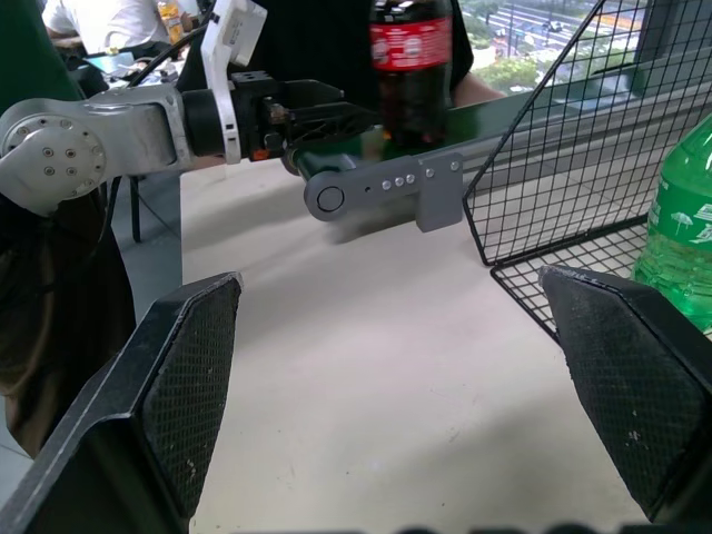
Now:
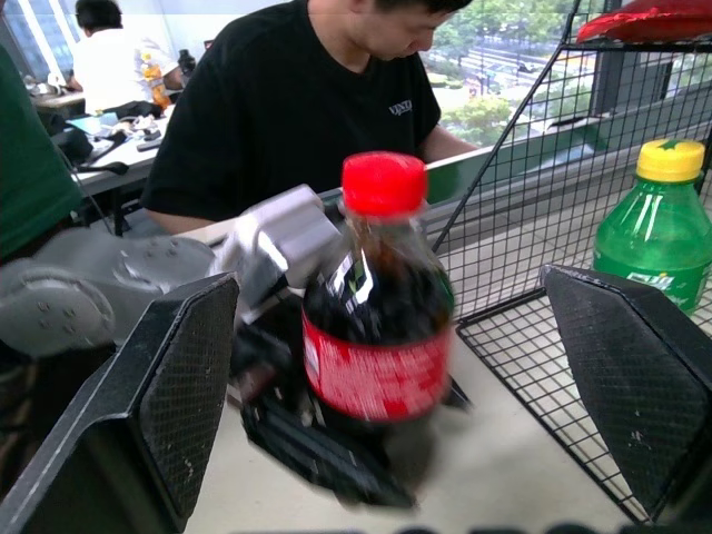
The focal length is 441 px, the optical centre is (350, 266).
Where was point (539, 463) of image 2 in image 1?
[579, 404]
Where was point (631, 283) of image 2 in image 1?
on the gripper
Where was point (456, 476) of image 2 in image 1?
[492, 414]
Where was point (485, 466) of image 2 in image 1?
[522, 405]
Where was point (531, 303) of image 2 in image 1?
[572, 248]
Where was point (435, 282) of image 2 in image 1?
moved
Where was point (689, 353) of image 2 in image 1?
on the gripper
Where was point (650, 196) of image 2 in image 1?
out of view
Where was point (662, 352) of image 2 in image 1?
on the gripper
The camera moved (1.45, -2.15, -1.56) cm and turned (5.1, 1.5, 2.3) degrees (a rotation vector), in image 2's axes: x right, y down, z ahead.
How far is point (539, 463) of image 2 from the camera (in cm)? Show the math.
In image 1: (579, 404)
Lens distortion: small
With the camera's turn undone = (579, 404) rotated by (-5.1, -1.5, -2.3) degrees = (578, 437)
Parallax in x = 578 - 539 = 39 px
Pixels from centre = 578 - 350 = 228 px
Depth = (focal length * move right - pixels from centre * move ahead) / parallax = (441 * 1.45 - 228 * (-1.56)) / 39 = (639.45 - (-355.68)) / 39 = 995.13 / 39 = 25.5 cm
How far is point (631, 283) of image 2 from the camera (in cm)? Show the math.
In image 1: it moves with the camera, so can't triangulate
Estimated depth: about 7.8 cm
